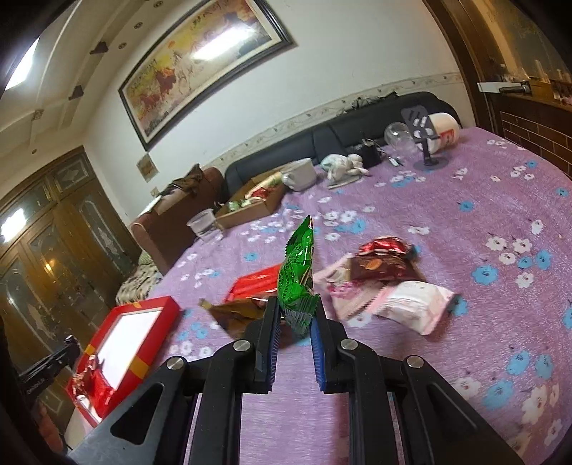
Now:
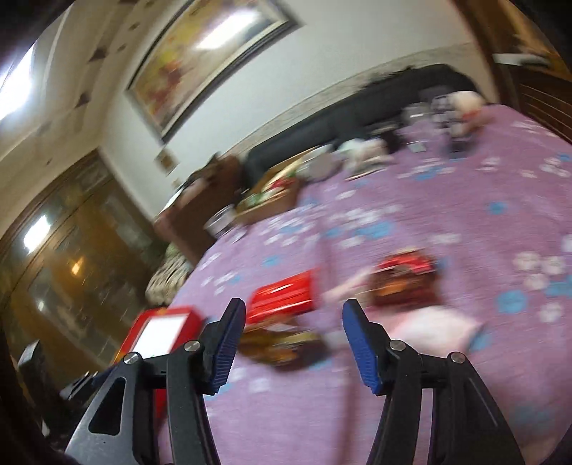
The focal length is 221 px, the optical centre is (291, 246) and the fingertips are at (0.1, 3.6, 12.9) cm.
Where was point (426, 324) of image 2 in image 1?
[406, 292]
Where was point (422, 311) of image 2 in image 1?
[400, 284]
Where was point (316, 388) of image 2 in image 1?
[304, 372]
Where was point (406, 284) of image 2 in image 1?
[384, 262]
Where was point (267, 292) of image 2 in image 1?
[247, 281]
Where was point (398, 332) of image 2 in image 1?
[379, 302]
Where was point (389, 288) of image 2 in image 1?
[369, 267]
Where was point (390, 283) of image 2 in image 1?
[369, 264]
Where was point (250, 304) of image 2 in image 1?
[230, 293]
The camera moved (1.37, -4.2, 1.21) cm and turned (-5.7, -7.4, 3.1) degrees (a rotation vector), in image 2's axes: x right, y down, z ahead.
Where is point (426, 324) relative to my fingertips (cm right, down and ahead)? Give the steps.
Match in image 1: (406, 292)
Lens distortion: too large to triangulate
Depth ≈ 13.8 cm
Right of the camera ≈ 10.3 cm
Down from the camera ≈ 6.0 cm
From the fingertips = (right, down, depth) - fingertips = (10.3, 6.0, 13.8) - (0.1, 3.6, 12.9) = (10.2, 2.4, 0.9) cm
Between the fingers? no
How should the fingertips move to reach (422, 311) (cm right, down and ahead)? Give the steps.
Match in image 1: (400, 284)
Lens distortion: too large to triangulate
Depth ≈ 15.4 cm
Right of the camera ≈ 10.8 cm
Down from the camera ≈ 5.3 cm
From the fingertips = (right, down, depth) - fingertips = (10.8, 5.3, 15.4) - (0.1, 3.6, 12.9) = (10.7, 1.7, 2.5) cm
Between the fingers? no
